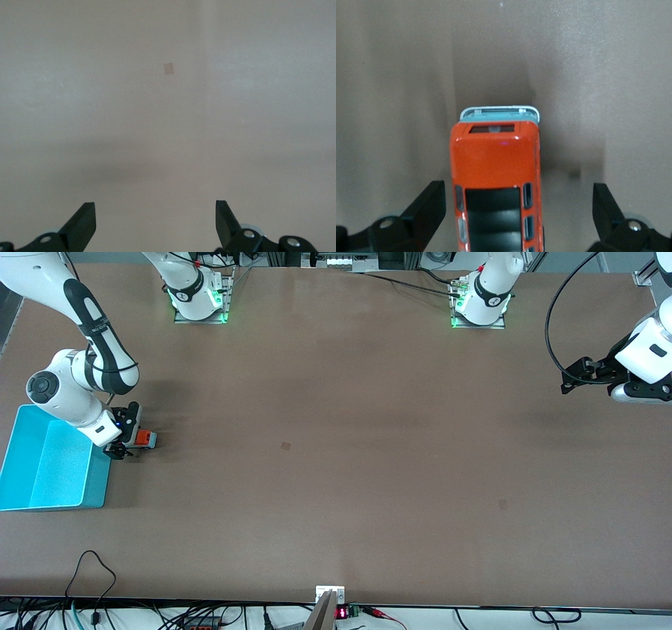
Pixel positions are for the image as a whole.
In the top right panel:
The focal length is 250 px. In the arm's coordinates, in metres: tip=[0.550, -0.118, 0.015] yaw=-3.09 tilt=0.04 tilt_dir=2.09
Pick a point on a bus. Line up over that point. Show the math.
Bus: at (498, 190)
Where the gripper would land: (521, 189)
Gap right in the picture ≈ -0.009 m
Gap up in the picture ≈ 0.020 m
Picture right, in the arm's axes = (cos(yaw), sin(yaw)) = (cos(-3.09), sin(-3.09)) = (-0.999, -0.052)
Picture up, in the arm's axes = (-sin(yaw), cos(yaw)) = (0.052, -0.999)
Move = gap right · picture right + gap up · picture up = -0.009 · (-0.999, -0.052) + 0.020 · (0.052, -0.999) = (0.010, -0.020) m
New position = tip + move = (0.550, -0.118) + (0.010, -0.020) = (0.560, -0.138) m
Length of the move = √(0.010² + (-0.020)²) = 0.022 m
Lined up already (within 0.02 m)? 0.022 ≥ 0.02, so no
